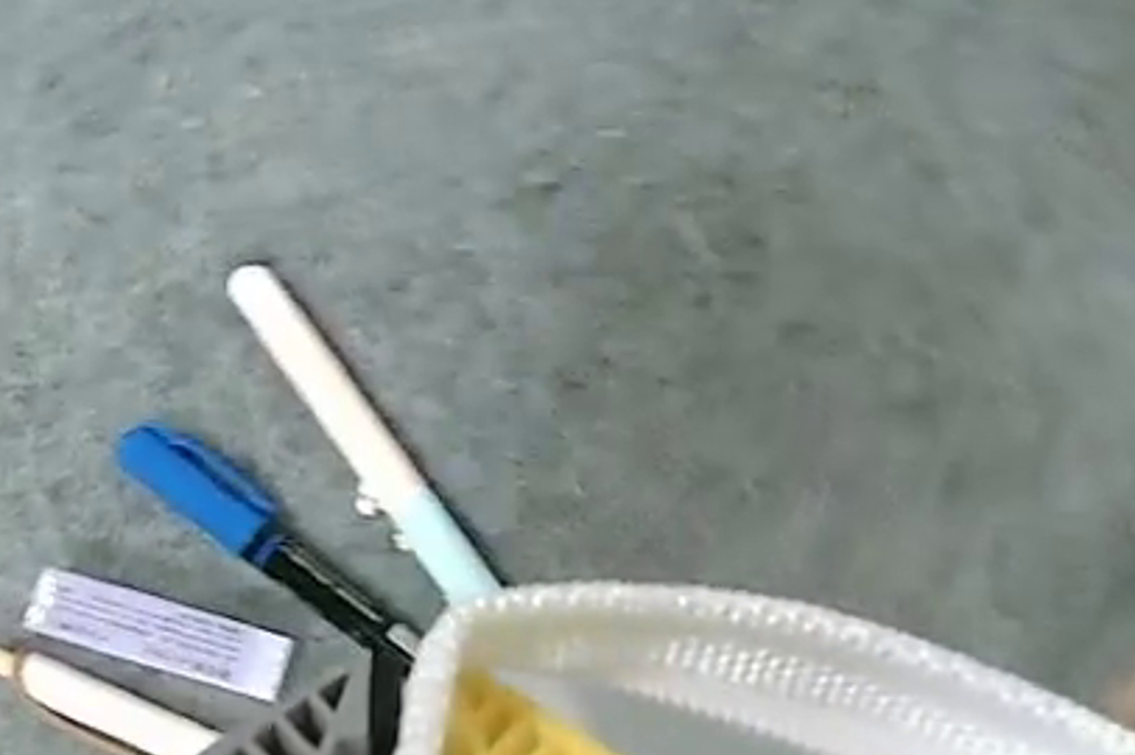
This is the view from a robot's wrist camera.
> Trimming one side off the image so that the white pen at <334, 418> is cut out, which side goes, the right or left?
left
> Scanning the image left to right, which of the white pen at <334, 418> or the labelled eraser at <160, 636> would the arm reach last?
the white pen
> Sweeping sideways from the photo's centre, which direction gets you to the edge without ever passing the blue marker at <222, 501>, left or right?
right
> A person stands in front of the camera, facing it. Which of their hands, right or left, is nearer to the beige stick at <82, 703>?
right
> Using clock directions with 12 straight ahead, is the blue marker at <222, 501> nearer 9 o'clock or 3 o'clock for someone behind the camera facing the same way?
9 o'clock
